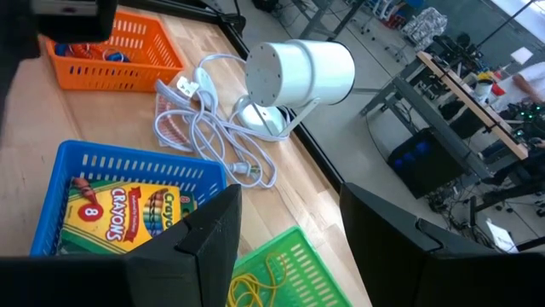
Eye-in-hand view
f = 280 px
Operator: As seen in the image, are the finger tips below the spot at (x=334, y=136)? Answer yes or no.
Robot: Yes
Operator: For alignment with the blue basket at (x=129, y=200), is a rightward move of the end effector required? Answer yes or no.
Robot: No
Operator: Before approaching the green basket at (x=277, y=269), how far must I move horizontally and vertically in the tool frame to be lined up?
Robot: 0.5 centimeters left, 19.3 centimeters down
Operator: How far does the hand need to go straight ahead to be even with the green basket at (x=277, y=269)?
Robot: 16.8 centimeters
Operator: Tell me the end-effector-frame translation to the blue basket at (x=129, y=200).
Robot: 14.4 centimeters left, 7.7 centimeters down, 12.9 centimeters forward
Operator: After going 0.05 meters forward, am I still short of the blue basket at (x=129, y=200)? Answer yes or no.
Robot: Yes
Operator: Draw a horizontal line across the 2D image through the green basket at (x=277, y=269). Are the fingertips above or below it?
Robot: Above
